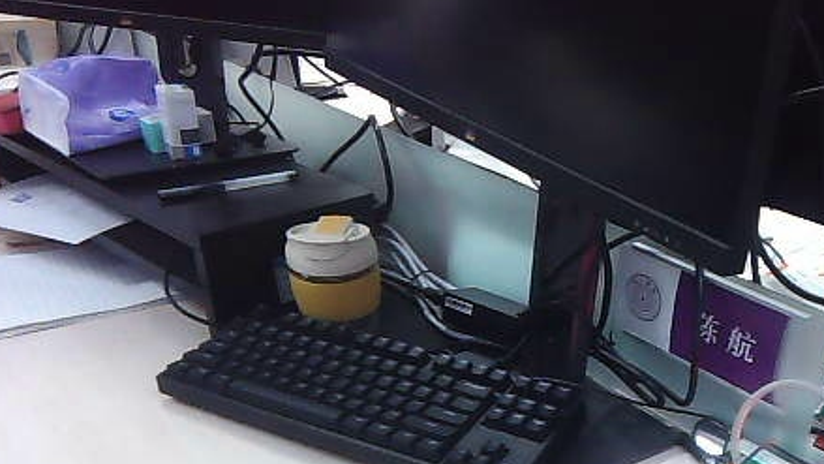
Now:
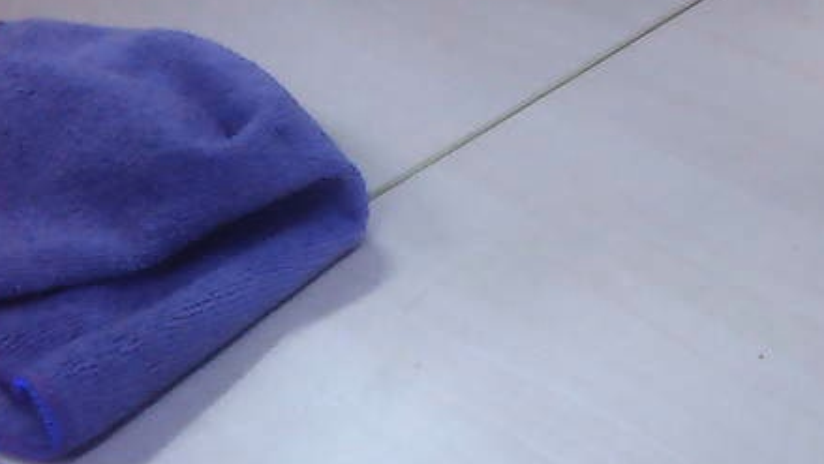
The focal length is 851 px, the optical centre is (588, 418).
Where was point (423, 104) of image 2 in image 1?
out of view
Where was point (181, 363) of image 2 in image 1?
out of view
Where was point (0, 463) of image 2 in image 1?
out of view
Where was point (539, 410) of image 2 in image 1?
out of view
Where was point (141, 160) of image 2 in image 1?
out of view
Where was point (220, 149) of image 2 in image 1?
out of view
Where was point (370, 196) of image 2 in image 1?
out of view
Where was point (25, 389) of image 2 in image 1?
out of view
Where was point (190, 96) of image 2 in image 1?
out of view
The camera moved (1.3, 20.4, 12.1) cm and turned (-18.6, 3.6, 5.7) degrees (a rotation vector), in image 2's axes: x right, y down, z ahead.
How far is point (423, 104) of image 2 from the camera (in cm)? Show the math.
In image 1: out of view, so can't triangulate
Depth by eye ≈ 37.6 cm
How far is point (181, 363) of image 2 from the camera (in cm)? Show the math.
In image 1: out of view, so can't triangulate
Depth by eye ≈ 26.5 cm
